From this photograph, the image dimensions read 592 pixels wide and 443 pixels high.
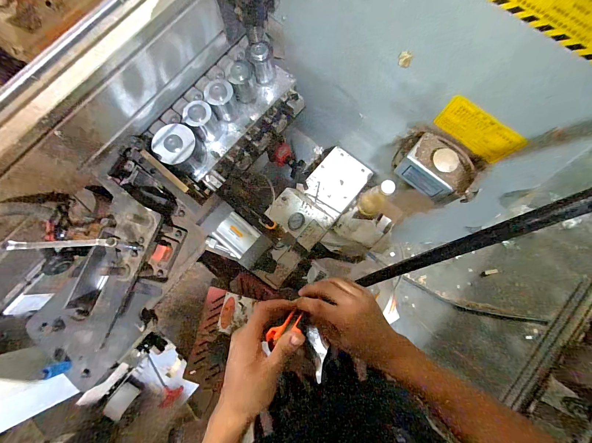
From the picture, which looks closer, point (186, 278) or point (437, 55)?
point (437, 55)

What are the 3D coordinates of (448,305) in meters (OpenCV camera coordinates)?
(0.817, 0.451, 1.460)

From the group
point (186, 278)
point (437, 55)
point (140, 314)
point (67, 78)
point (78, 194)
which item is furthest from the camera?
point (186, 278)

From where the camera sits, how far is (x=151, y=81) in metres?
0.54

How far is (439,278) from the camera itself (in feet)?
4.88

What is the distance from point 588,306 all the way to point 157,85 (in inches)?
58.93

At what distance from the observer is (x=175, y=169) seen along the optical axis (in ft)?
2.09

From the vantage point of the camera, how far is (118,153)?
55.9 cm

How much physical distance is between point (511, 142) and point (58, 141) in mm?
781

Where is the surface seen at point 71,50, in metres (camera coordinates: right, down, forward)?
(-0.350, -0.268, 0.426)

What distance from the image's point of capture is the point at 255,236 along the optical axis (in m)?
0.57

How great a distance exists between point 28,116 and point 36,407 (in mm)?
641

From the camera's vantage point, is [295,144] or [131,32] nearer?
[131,32]

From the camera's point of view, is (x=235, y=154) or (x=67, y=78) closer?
(x=67, y=78)

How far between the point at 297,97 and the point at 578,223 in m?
1.84

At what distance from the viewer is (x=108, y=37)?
1.472 feet

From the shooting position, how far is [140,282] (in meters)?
0.61

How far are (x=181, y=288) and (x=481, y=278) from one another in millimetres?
1549

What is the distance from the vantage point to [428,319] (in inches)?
57.60

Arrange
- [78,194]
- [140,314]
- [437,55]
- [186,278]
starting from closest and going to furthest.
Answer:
1. [437,55]
2. [78,194]
3. [140,314]
4. [186,278]

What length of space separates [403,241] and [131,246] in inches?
54.60

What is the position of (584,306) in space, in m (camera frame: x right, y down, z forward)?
(1.037, 0.306, 0.981)

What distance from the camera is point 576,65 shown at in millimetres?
355
